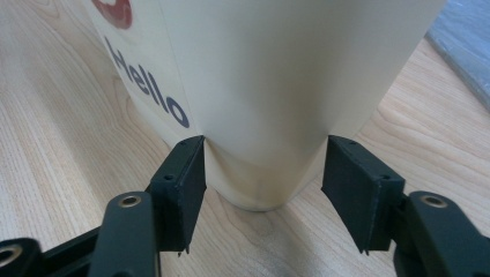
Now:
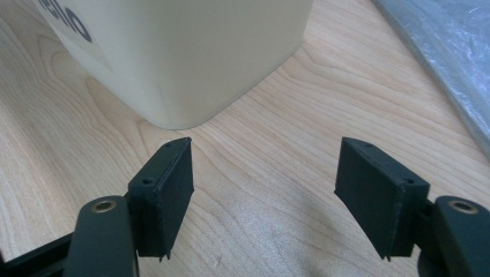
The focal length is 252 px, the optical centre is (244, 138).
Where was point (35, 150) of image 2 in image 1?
hidden
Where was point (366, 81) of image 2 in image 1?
[445, 145]
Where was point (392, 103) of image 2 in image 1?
[478, 173]
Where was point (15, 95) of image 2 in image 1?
[95, 139]
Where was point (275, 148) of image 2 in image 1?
hidden
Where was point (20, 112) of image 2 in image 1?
[100, 158]
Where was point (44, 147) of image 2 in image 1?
hidden
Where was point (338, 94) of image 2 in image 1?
[416, 158]
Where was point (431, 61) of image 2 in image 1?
out of view
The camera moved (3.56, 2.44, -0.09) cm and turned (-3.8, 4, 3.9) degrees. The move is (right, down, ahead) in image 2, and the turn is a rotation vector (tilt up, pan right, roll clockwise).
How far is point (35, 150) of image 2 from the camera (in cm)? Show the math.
Same point in image 1: hidden, so can't triangulate
Depth by eye ≈ 13.4 cm
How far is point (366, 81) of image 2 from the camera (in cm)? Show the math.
Same point in image 1: (445, 145)
Lens distortion: small
Without the rotation = (445, 145) rotated by (3.8, -4, -3.9) degrees = (418, 116)
Parallax in x = 418 - 366 = 52 px
Pixels from centre = 418 - 244 = 174 px
Depth = (focal length * move right - pixels from centre * move ahead) / parallax = (252 * 3.56 - 174 * (-0.09)) / 52 = (897.12 - (-15.66)) / 52 = 912.78 / 52 = 17.6 cm
